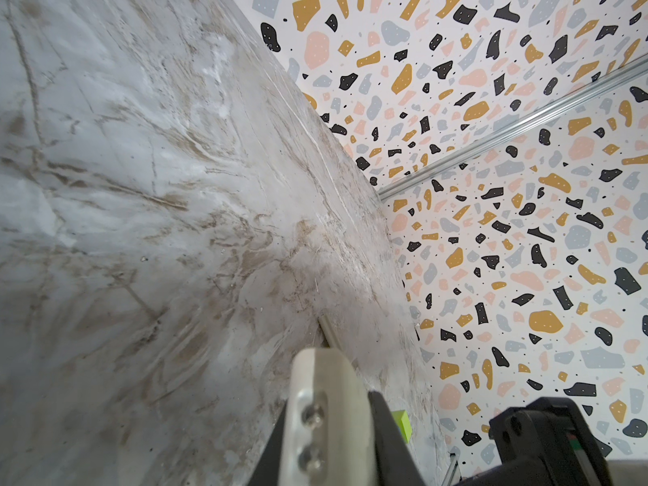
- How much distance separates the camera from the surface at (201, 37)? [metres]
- 0.318 metres
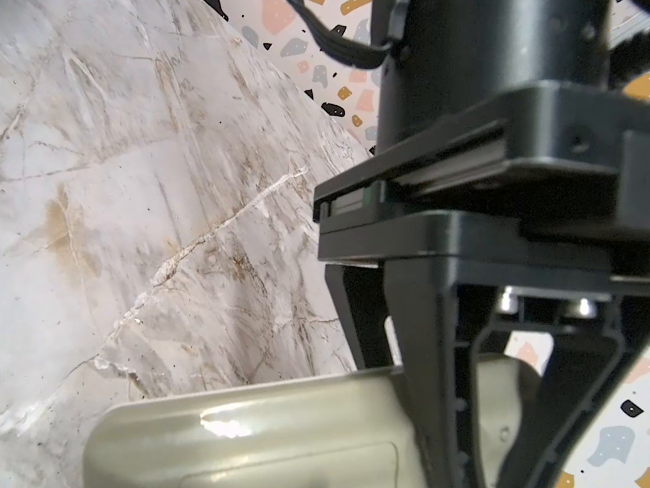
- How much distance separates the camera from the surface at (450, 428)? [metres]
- 0.105 metres
